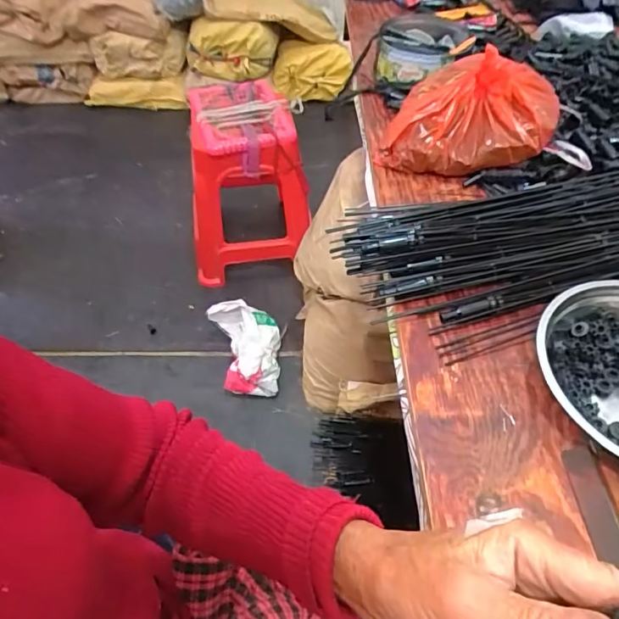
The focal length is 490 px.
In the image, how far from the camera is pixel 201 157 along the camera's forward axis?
130.7 centimetres

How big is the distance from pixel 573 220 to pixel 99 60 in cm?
229.0

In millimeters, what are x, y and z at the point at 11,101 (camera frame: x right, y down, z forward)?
(-1417, -990, 2316)

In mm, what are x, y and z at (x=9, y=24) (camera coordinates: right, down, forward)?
(-1295, -1233, 2105)

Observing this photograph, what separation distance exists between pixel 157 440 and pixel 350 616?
0.18 m

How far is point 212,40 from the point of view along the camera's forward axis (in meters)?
2.07

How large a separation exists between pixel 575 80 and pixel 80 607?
1086 mm

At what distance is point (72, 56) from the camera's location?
2223mm

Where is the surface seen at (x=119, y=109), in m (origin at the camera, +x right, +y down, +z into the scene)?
(-0.881, -0.924, 2.255)

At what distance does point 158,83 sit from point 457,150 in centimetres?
196.8

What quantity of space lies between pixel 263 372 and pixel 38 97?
189.2 cm

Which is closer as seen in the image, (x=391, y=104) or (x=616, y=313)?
(x=616, y=313)

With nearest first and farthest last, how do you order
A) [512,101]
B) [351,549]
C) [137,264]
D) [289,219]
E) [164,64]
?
[351,549] → [512,101] → [289,219] → [137,264] → [164,64]

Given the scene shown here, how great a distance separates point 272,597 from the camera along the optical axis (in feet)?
1.58

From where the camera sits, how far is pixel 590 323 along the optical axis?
556 millimetres

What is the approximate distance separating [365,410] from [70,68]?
2124 millimetres

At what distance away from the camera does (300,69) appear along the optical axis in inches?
91.50

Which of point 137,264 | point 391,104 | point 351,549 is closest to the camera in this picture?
point 351,549

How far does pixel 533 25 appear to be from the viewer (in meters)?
1.20

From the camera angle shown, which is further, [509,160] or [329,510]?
[509,160]

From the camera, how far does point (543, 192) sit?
67.4 centimetres

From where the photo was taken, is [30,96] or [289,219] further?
[30,96]

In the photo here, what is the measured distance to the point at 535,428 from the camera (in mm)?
505
